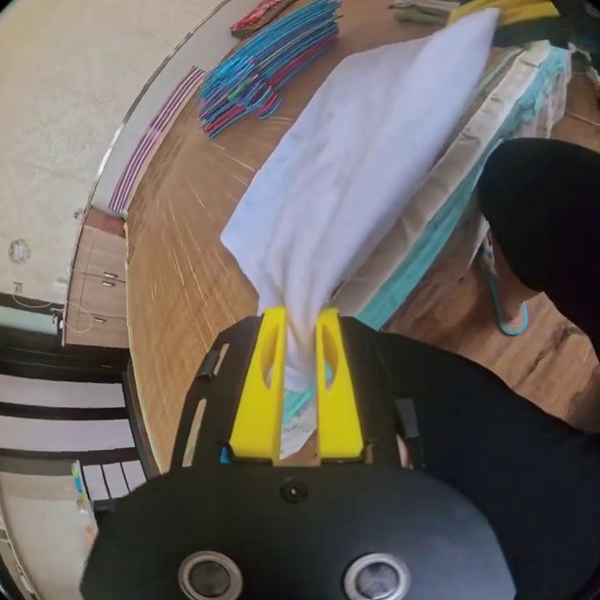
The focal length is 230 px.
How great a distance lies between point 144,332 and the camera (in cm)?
70.4

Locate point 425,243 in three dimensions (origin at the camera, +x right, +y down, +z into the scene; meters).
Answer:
(0.128, -0.059, 0.216)

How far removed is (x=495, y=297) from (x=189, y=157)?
1.228m

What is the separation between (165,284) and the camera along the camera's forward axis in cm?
62.9

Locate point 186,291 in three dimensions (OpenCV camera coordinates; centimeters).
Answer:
(-27.3, -2.2, 52.3)

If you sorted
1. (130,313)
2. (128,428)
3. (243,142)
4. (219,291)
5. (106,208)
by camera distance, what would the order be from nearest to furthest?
(219,291) → (243,142) → (130,313) → (106,208) → (128,428)

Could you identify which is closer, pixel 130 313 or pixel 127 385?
pixel 130 313

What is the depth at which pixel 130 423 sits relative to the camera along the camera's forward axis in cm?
229.8

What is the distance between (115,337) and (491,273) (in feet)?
9.392

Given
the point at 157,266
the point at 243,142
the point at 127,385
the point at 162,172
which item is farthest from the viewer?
the point at 127,385

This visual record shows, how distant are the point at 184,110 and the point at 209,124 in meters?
1.299

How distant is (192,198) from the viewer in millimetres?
631

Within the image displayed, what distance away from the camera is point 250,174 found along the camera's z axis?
0.444m

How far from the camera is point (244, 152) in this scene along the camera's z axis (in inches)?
19.36

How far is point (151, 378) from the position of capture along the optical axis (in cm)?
60.7

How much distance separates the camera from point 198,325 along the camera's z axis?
0.455 meters

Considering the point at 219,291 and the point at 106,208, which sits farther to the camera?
the point at 106,208

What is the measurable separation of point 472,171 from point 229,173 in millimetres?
504

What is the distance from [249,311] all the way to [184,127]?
1455 millimetres

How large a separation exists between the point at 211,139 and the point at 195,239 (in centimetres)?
42.8

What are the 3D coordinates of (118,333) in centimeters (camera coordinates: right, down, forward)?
(-183.1, 32.4, 194.1)

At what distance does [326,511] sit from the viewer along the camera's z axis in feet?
0.130

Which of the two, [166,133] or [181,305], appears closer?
[181,305]
